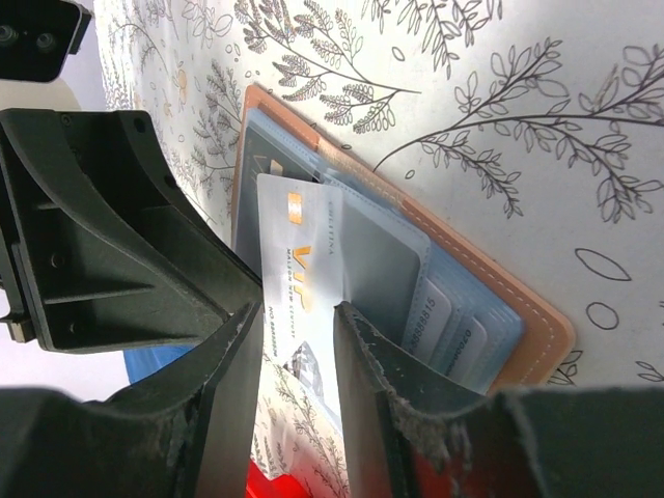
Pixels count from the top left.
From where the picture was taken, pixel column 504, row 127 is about 0.11 meters away.
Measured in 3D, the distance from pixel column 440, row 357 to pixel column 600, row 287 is 0.05 meters.
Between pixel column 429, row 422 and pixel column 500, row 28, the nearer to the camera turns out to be pixel column 429, row 422.
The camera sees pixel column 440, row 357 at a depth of 0.13 meters.
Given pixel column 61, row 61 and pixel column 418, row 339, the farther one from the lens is pixel column 61, row 61.
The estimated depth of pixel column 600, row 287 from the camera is 0.10 meters.
